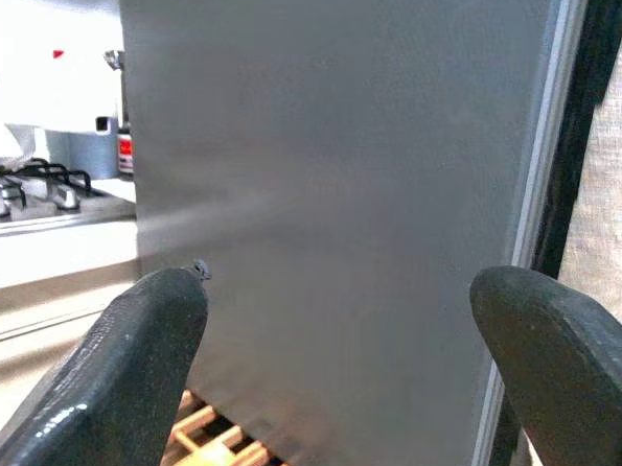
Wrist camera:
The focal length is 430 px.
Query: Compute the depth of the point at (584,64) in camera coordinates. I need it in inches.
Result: 7.9 in
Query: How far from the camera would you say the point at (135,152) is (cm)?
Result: 49.8 cm
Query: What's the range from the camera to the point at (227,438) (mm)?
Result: 443 mm
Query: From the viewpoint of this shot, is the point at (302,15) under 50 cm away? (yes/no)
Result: yes
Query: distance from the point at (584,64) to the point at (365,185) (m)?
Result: 0.134 m
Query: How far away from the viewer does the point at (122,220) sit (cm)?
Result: 59.9 cm
